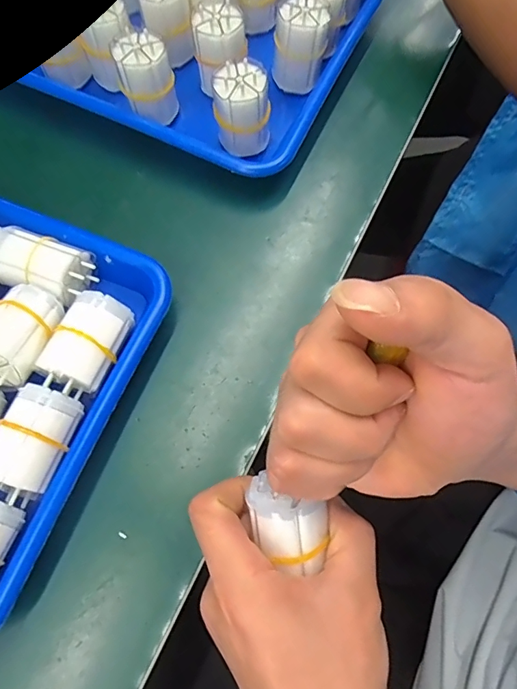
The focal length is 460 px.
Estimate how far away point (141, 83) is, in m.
0.329
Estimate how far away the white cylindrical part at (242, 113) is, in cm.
33.8
